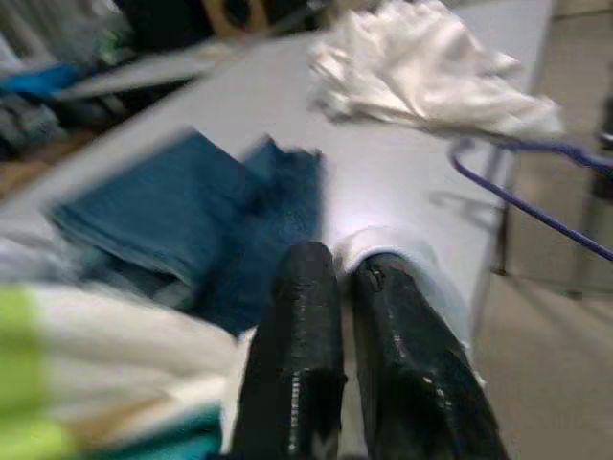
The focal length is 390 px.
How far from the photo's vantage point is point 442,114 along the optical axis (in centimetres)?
39.8

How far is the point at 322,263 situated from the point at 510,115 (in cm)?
35.5

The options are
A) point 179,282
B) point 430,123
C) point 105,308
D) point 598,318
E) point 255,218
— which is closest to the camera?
point 105,308

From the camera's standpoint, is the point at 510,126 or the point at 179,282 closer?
the point at 179,282

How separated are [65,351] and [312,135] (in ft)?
1.345

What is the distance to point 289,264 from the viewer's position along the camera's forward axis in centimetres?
8.0

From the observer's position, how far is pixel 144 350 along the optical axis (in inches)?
5.85

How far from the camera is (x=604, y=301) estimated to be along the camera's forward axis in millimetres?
954

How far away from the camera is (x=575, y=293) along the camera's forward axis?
992 millimetres

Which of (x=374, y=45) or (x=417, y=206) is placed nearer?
(x=417, y=206)

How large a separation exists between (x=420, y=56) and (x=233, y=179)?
31.5 cm

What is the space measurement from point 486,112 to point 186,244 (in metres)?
0.311

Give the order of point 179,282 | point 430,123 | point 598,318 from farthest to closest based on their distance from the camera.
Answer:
1. point 598,318
2. point 430,123
3. point 179,282

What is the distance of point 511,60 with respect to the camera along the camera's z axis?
1.556 feet

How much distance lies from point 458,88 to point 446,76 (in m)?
0.043

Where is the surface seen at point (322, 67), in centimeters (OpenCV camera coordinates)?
(1.9, -22.1, 52.0)

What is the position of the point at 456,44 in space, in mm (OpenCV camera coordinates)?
(173, -218, 446)

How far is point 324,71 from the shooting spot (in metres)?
0.519

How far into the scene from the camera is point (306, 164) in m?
0.384

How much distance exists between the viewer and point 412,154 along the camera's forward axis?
395 mm

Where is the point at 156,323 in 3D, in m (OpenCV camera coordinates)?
(-0.060, 0.037, 0.153)
